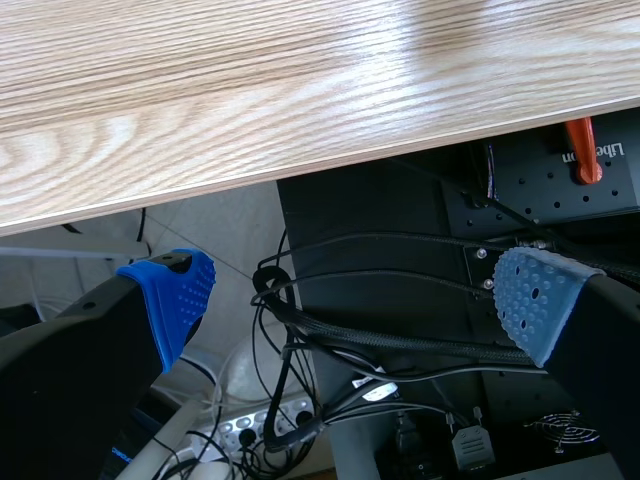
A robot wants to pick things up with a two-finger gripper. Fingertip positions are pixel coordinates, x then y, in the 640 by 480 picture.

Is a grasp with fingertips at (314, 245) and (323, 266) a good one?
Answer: No

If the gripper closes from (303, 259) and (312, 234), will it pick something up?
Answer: No

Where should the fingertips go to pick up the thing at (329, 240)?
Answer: [[333, 210], [351, 262]]

